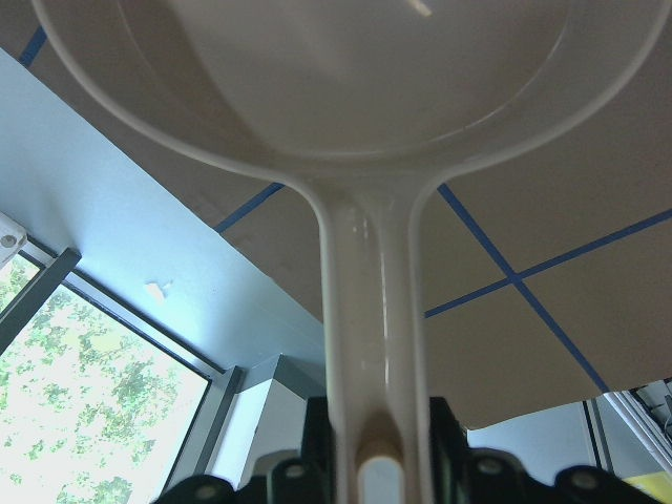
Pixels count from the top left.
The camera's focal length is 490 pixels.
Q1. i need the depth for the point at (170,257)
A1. Somewhere near 173 centimetres.

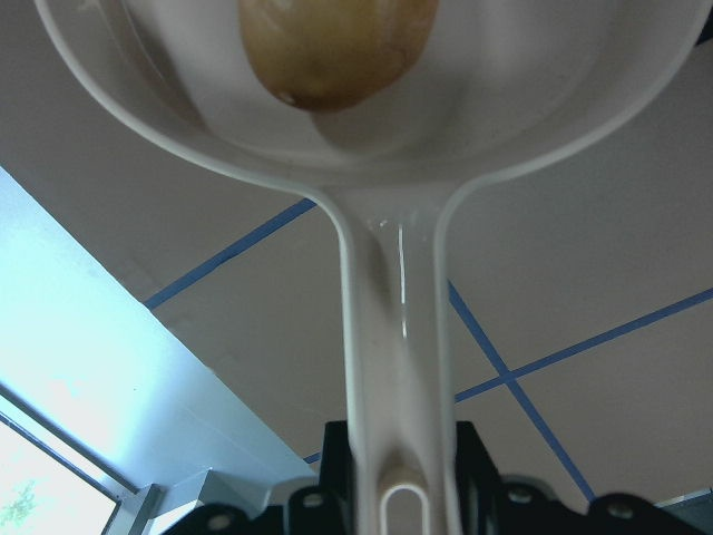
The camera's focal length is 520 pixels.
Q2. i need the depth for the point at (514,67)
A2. Somewhere near 21 centimetres.

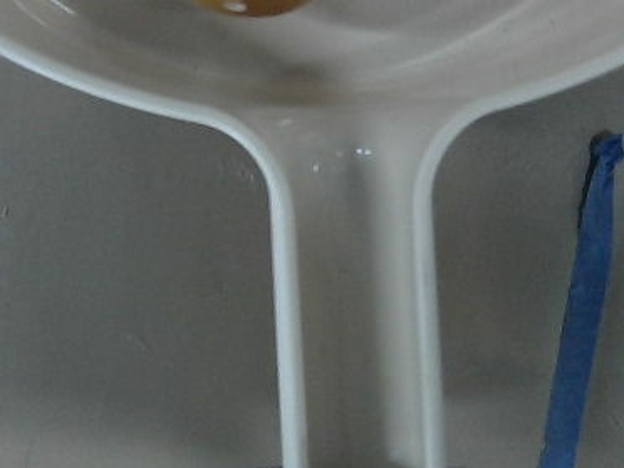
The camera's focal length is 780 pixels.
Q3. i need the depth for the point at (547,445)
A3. Somewhere near 22 centimetres.

